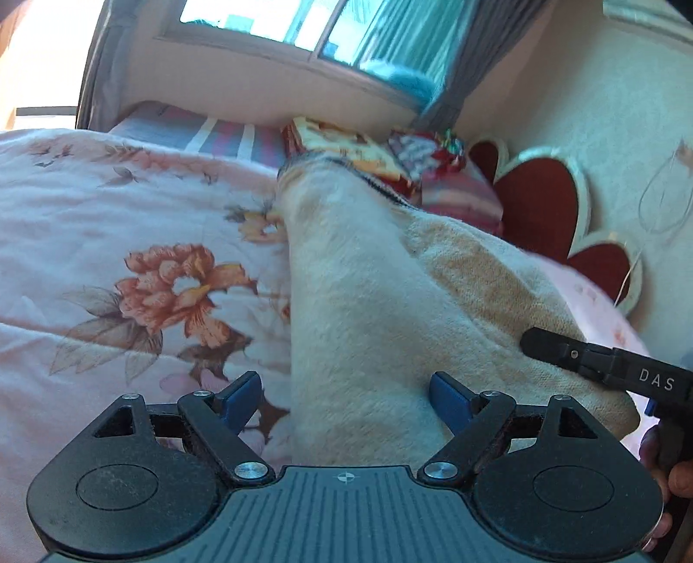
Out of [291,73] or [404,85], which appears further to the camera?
[404,85]

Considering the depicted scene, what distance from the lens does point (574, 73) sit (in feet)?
3.746

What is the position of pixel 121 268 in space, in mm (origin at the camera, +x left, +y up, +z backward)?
(150, 21, -178)

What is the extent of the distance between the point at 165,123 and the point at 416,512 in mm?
1556

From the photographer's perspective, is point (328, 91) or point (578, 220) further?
point (328, 91)

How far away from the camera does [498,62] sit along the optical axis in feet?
4.698

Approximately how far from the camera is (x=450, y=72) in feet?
4.753

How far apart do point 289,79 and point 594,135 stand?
5.252ft

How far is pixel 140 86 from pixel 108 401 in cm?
180.5

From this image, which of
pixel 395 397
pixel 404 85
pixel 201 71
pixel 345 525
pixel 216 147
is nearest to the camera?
pixel 345 525

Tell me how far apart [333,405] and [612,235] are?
145.1 centimetres

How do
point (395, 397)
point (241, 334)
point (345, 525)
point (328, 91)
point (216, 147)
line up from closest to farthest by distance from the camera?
point (345, 525)
point (395, 397)
point (241, 334)
point (216, 147)
point (328, 91)

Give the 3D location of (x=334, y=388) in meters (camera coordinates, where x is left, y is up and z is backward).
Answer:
(0.005, -0.038, -0.138)

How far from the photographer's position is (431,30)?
5.442 feet

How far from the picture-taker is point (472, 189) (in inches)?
49.90

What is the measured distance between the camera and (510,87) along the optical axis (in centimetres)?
156.4

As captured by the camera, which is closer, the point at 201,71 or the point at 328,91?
the point at 201,71

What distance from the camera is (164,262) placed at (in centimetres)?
20.4

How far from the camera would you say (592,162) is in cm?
113.4

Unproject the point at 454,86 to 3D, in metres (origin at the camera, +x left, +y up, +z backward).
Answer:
(-0.624, 1.229, -1.498)

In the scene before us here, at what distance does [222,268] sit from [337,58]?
181.5 cm

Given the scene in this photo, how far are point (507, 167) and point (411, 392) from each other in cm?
182.3

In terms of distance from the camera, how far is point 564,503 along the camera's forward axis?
43mm
